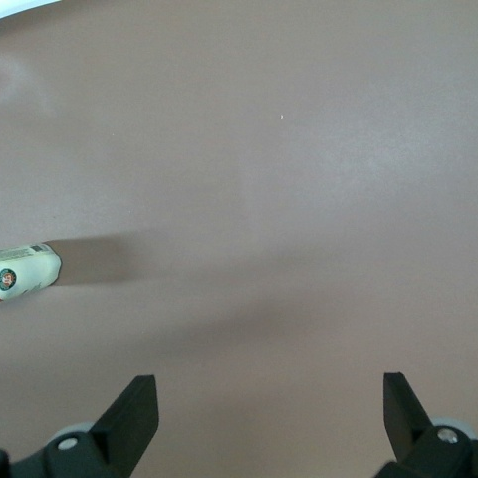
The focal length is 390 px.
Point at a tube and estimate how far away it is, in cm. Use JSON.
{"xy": [7, 273], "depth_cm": 49.9}
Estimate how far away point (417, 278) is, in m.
0.590
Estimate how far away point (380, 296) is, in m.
0.596
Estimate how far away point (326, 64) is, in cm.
56.3
